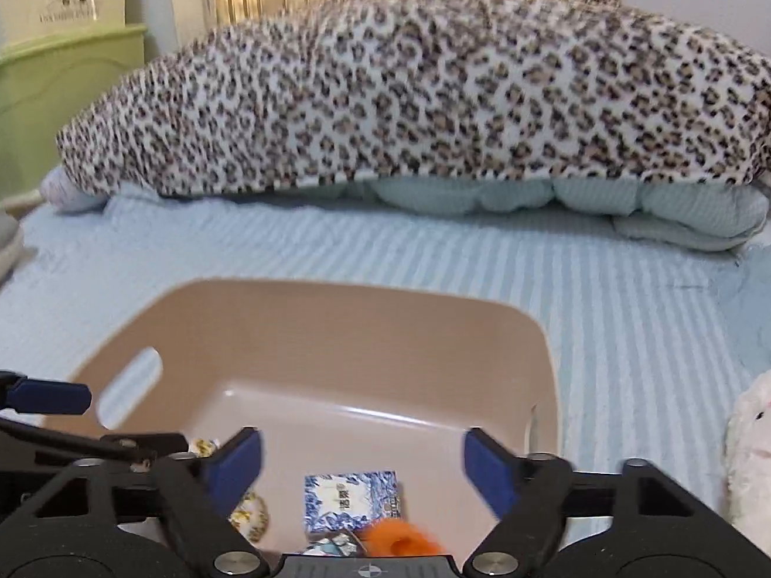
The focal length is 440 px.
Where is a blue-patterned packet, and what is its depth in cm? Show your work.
Location: (351, 498)
Edge pixels: (303, 509), (400, 503)
Apparent size = √((400 − 303)² + (509 − 503)²) = 97 px
True size ≈ 6.5 cm
Distance from the camera = focal length × true size / apparent size = 440 × 6.5 / 97 = 29.5 cm
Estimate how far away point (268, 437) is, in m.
0.36
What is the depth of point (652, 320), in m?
0.43
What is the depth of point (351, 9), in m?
0.60
